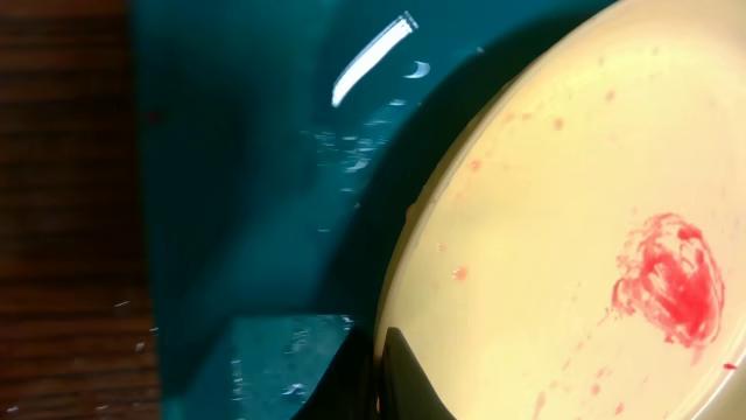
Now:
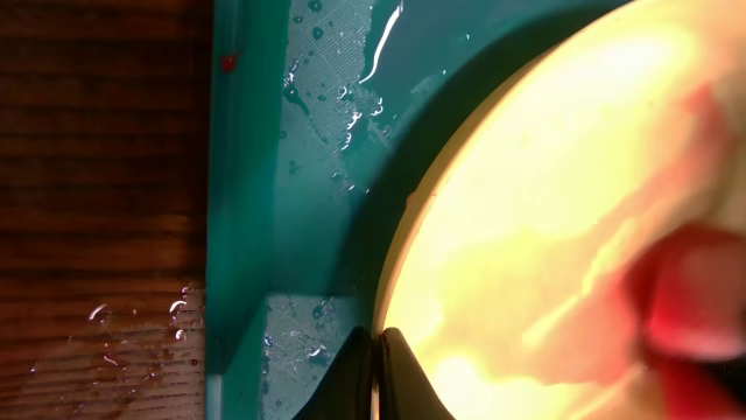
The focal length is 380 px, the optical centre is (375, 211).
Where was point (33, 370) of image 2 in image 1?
[12, 409]
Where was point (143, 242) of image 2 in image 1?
[108, 286]
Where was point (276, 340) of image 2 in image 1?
[244, 378]
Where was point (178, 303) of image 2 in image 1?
[146, 343]
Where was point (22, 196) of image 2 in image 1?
out of view
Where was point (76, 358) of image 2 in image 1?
[52, 397]
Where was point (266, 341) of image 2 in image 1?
[234, 379]
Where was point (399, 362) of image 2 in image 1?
on the gripper
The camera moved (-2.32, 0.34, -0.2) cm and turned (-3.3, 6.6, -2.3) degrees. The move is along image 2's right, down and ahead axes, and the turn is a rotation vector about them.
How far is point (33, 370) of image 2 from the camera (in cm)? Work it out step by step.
In image 1: (12, 409)
Lens distortion: small
With the camera's turn undone = (12, 409) rotated by (3.3, -6.6, 2.3) degrees = (-78, 389)
Disparity in x = -78 - 33 = -111 px
Pixels from centre = -78 - 375 = -453 px
Depth = (focal length * move right - pixels from centre * move ahead) / disparity = (380 * (-2.32) - (-453) * (-0.2)) / (-111) = (-881.6 - 90.6) / (-111) = -972.2 / (-111) = 8.8 cm
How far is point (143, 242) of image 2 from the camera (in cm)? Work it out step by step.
In image 1: (108, 286)
Lens distortion: small
With the camera's turn undone = (108, 286) rotated by (3.3, -6.6, 2.3) degrees = (37, 257)
Disparity in x = 37 - 143 = -106 px
Pixels from centre = 37 - 375 = -338 px
Depth = (focal length * move right - pixels from centre * move ahead) / disparity = (380 * (-2.32) - (-338) * (-0.2)) / (-106) = (-881.6 - 67.6) / (-106) = -949.2 / (-106) = 9.0 cm
